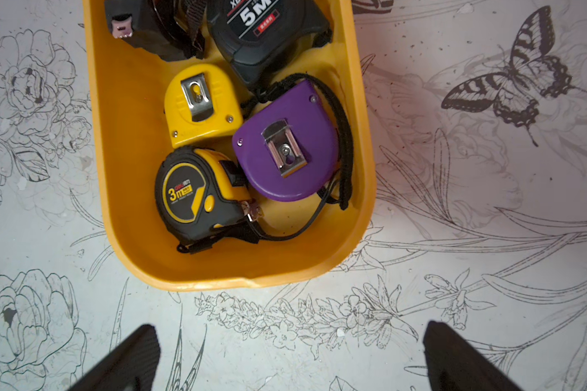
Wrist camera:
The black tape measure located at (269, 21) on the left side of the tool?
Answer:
yes
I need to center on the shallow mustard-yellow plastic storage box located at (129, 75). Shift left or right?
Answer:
left
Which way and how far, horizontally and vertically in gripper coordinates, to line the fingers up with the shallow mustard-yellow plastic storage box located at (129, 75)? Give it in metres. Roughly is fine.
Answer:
left: 0.12 metres; up: 0.06 metres
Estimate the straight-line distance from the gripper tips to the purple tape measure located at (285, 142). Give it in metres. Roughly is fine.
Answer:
about 0.12 metres
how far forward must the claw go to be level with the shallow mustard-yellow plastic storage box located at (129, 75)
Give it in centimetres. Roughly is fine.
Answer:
about 15 centimetres
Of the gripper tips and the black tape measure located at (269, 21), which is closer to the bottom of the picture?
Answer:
the gripper tips
